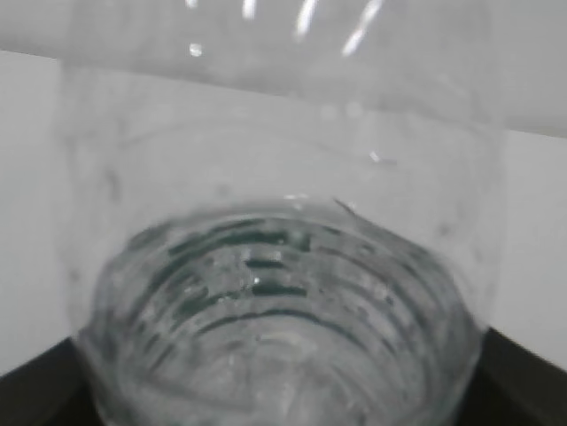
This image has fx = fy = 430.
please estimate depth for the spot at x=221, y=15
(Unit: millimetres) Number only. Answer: 381
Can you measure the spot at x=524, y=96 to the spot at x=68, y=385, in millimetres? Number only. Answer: 355
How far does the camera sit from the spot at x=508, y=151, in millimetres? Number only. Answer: 301
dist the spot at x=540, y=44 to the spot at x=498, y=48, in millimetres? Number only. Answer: 27
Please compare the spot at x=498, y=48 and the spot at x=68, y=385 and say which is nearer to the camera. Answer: spot at x=68, y=385
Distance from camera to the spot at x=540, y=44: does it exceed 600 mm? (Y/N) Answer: N.
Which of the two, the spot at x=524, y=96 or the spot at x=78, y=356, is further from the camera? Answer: spot at x=524, y=96
